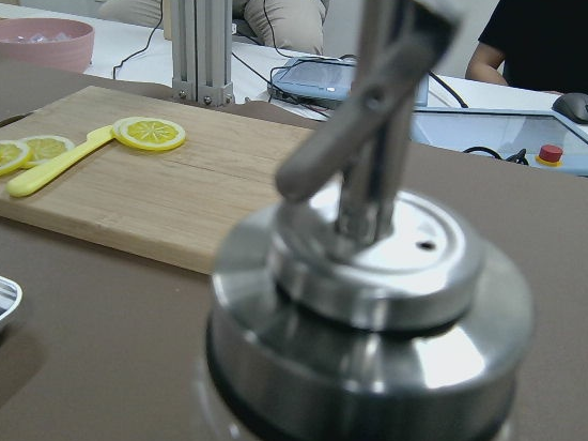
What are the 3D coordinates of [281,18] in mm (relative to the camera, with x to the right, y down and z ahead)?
(-33, -543, 1334)

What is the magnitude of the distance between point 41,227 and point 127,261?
0.257ft

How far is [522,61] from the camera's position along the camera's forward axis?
4.564ft

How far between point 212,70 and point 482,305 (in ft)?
1.535

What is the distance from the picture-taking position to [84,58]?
0.879m

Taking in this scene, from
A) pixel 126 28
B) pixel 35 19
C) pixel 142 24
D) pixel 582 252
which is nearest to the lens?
pixel 582 252

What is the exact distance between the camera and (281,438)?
15.5 cm

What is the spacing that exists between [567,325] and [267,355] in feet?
0.817

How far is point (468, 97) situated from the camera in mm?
1024

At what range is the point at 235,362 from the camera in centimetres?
15.9

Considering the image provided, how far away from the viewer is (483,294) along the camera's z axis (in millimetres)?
174

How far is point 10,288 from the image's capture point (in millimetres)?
272

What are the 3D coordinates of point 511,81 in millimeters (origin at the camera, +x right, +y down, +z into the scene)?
(630, -401, 1446)

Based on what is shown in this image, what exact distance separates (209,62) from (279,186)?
448 millimetres

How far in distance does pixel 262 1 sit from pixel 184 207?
4.150 ft

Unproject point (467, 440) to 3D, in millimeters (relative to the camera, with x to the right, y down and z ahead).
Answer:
(56, 71, 159)

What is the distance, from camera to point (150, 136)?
1.462ft

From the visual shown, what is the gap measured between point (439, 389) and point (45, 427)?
184 millimetres

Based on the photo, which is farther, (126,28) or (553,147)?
(126,28)

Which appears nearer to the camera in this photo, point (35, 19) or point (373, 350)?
point (373, 350)

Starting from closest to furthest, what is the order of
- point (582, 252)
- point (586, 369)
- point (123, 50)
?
point (586, 369) → point (582, 252) → point (123, 50)

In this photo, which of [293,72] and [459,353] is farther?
[293,72]

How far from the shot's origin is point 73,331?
278 mm
